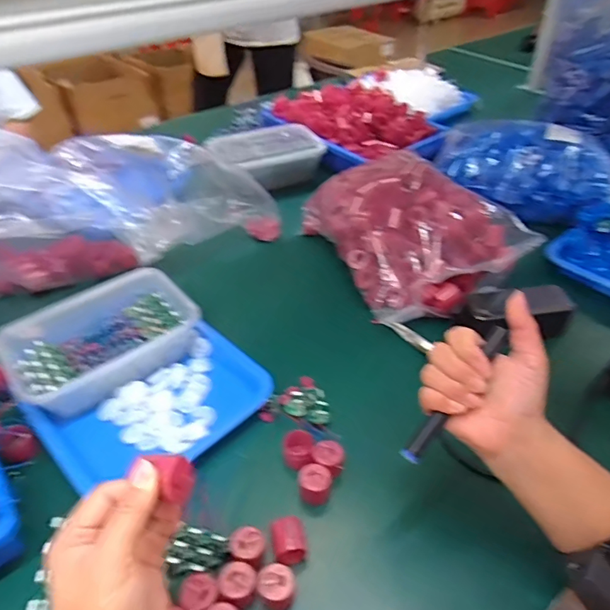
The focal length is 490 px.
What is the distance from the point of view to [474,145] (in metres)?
0.875

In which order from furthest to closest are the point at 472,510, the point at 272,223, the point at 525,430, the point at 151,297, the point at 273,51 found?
1. the point at 273,51
2. the point at 272,223
3. the point at 151,297
4. the point at 472,510
5. the point at 525,430

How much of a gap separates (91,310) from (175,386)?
0.167m

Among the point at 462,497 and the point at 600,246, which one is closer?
the point at 462,497

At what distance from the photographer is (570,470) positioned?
0.382m

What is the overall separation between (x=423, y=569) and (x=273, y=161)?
0.760 meters

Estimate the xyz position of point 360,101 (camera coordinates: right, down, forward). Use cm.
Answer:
(12.1, -44.8, 107.4)

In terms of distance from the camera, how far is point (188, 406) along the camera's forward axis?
1.871 ft

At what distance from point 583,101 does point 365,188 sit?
1.938ft

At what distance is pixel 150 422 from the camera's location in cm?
54.8

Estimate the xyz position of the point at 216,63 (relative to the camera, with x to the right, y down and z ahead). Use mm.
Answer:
(-368, -1001, 2028)

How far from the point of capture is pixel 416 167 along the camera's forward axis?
0.758 metres

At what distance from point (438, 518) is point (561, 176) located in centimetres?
61.8

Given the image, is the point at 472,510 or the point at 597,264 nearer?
the point at 472,510

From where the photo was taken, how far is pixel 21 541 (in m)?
0.444

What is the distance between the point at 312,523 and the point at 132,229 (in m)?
0.544

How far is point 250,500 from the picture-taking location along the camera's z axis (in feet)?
1.629

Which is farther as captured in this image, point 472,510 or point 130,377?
point 130,377

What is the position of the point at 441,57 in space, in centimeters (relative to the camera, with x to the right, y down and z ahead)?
(52.1, -94.5, 186.5)

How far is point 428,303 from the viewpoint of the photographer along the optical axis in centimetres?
65.8

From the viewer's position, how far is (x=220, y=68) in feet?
6.745

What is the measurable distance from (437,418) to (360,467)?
145mm

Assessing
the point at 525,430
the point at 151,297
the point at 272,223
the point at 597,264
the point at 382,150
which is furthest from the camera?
the point at 382,150
